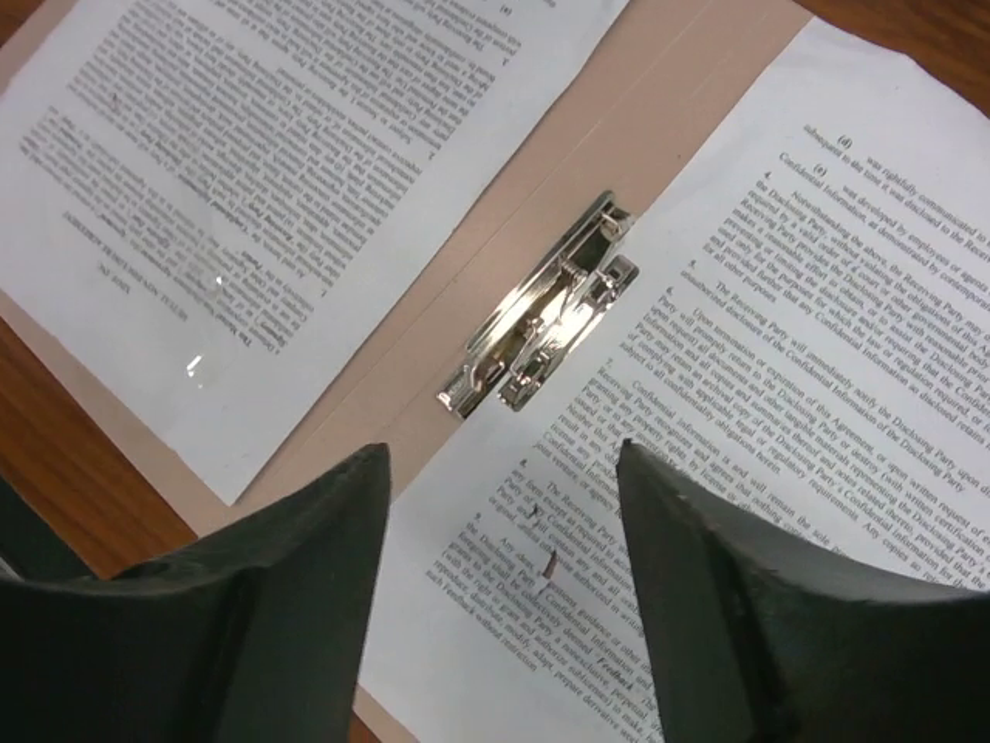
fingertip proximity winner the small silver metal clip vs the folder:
small silver metal clip
